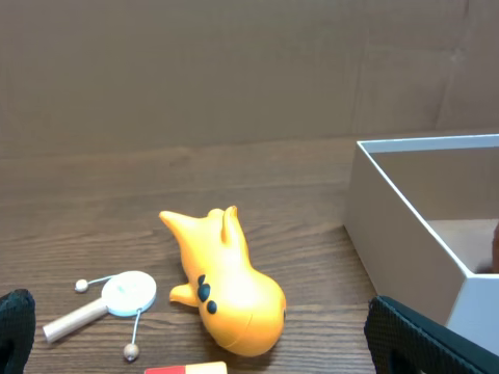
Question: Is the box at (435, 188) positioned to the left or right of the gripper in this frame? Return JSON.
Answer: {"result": "right"}

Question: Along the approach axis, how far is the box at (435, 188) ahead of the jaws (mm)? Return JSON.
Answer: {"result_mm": 246}

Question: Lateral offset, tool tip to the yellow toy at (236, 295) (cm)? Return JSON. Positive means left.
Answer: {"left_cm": -2.3}

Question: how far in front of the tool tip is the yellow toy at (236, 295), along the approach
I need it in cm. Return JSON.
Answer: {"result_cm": 10.8}

